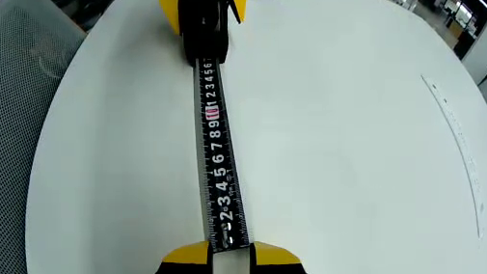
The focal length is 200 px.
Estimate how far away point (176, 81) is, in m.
0.19
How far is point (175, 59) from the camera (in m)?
0.20
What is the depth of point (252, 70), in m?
0.20
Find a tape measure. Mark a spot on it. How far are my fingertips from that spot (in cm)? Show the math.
Where the fingertips would meet: at (240, 241), depth ~ 12.5 cm
Tape measure: at (221, 189), depth ~ 13.2 cm
Forward = object depth - fingertip depth = 13.2 - 12.5 = 0.7 cm
Right of the fingertips ~ -1.2 cm
Down from the fingertips ~ -3.5 cm
Distance = sqrt(forward**2 + right**2 + down**2) = sqrt(0.7**2 + (-1.2)**2 + (-3.5)**2) = 3.8 cm
